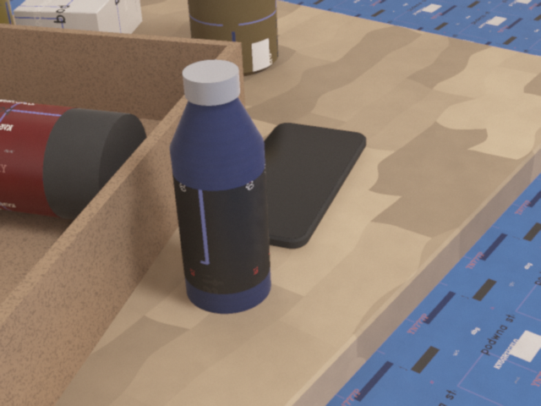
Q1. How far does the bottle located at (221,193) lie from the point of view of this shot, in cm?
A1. about 47.7 cm

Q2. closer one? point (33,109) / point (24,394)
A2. point (24,394)

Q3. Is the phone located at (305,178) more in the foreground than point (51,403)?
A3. no

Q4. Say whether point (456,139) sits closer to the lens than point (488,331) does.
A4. yes

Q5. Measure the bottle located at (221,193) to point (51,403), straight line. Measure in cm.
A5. about 14.2 cm

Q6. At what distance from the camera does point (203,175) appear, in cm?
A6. about 47.2 cm

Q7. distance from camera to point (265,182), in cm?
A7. about 49.8 cm

